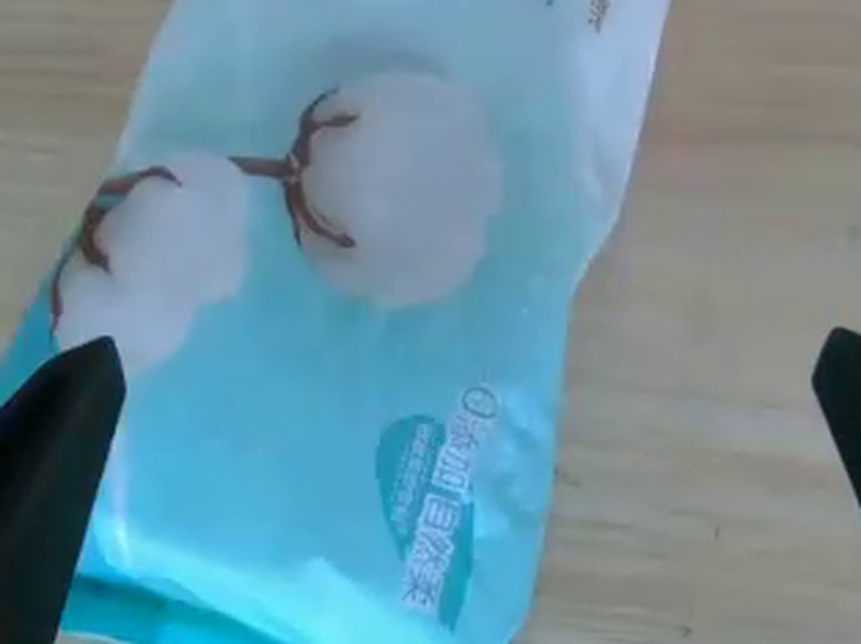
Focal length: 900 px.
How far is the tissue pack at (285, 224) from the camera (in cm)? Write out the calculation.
Real size: about 11.1 cm
Edge pixels: (118, 146), (564, 355)
Size in the image = sqrt((564 - 118)^2 + (355 - 146)^2) = 493 px
Distance from the camera = focal length * real size / size in the image = 900 * 11.1 / 493 = 20.3 cm
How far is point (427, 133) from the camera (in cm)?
20.3
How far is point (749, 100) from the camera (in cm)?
27.2
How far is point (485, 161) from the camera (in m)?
0.204
